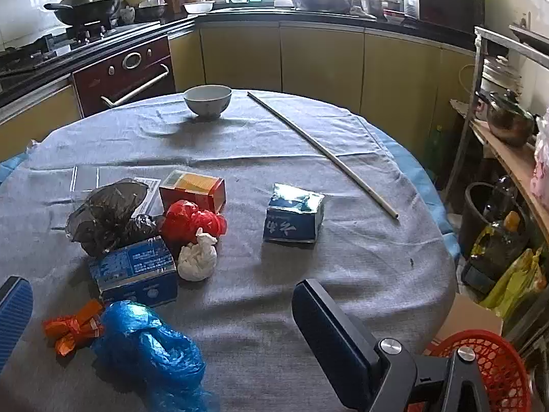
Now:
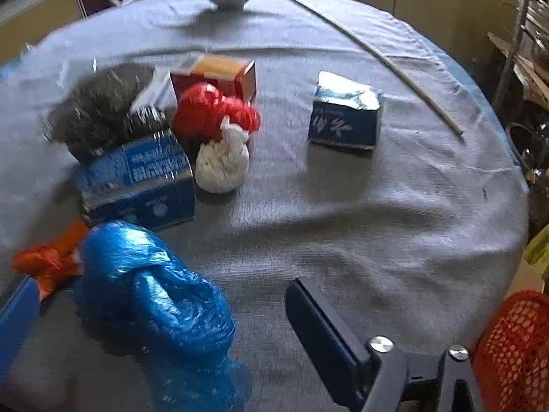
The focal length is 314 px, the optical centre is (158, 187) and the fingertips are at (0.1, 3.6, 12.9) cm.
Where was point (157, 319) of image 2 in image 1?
[155, 359]
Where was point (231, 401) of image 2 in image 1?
out of view
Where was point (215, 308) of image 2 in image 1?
[191, 353]
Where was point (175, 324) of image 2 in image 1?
[166, 361]
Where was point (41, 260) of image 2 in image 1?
[65, 326]
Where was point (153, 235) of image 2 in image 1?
[150, 309]
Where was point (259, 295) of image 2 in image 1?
[223, 349]
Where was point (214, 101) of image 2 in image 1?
[192, 214]
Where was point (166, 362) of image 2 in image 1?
[160, 389]
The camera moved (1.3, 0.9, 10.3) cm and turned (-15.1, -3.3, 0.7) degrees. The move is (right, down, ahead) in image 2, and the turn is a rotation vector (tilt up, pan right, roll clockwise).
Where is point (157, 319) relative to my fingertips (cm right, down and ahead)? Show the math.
Match in image 1: (155, 359)
Lens distortion: too large to triangulate
Depth ≈ 14.8 cm
Right of the camera ≈ -0.1 cm
Down from the camera ≈ 6.6 cm
Offset = (right, down, depth) − fingertips = (-0.1, 6.6, 14.8) − (0.1, 3.6, 12.9) = (-0.2, 3.0, 1.9) cm
Between the fingers? no
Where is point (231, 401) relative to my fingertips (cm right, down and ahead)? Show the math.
Match in image 1: out of view, so can't triangulate
Depth ≈ 14.4 cm
Right of the camera ≈ 4.1 cm
Down from the camera ≈ 12.1 cm
Offset = (right, down, depth) − fingertips = (4.1, 12.1, 14.4) − (0.1, 3.6, 12.9) = (4.0, 8.5, 1.5) cm
Between the fingers? no
